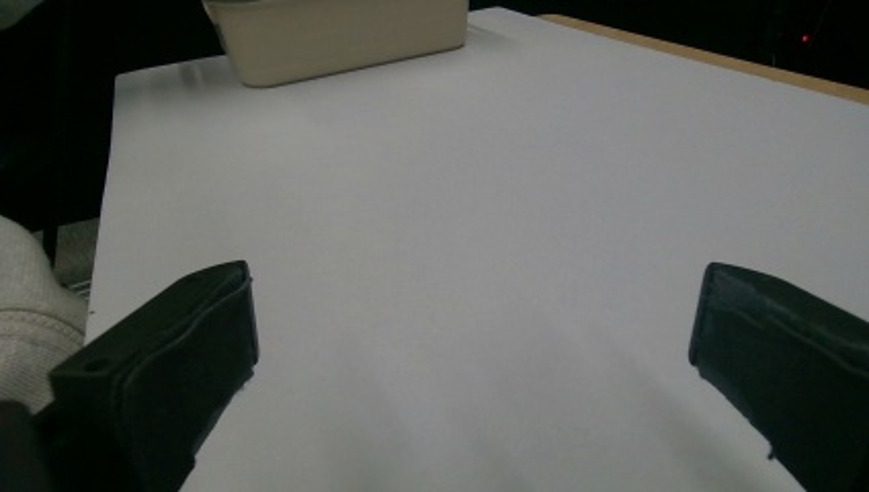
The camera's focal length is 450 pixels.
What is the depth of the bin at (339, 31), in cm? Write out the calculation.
Physical span ≈ 23.9 cm
Opposite edges: (222, 44), (462, 44)
Apparent span = 462 − 222 = 240 px
Distance = focal length × physical span / apparent span = 450 × 23.9 / 240 = 44.8 cm
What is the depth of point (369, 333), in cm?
18.1
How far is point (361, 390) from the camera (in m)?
0.16
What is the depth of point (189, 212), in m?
0.26
